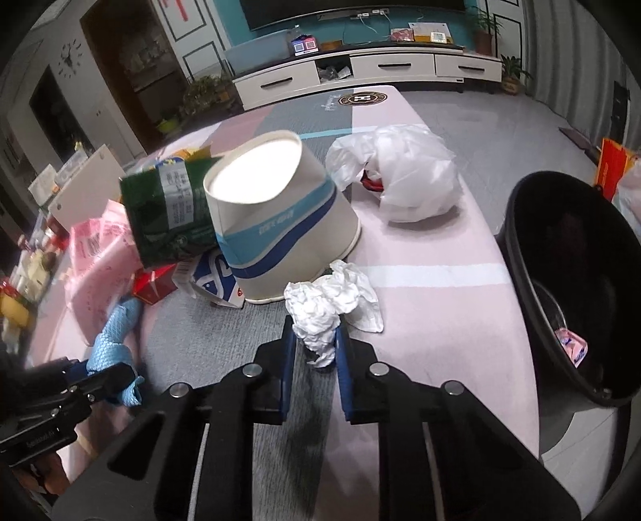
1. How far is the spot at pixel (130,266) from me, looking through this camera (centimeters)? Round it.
about 15 cm
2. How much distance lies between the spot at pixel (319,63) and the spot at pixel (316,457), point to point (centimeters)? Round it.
about 191 cm
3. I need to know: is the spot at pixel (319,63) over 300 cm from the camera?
no
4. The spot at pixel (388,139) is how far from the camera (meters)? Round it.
about 0.13 m
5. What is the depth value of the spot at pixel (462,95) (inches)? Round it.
about 50 in
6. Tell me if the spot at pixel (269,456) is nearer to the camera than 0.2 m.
yes
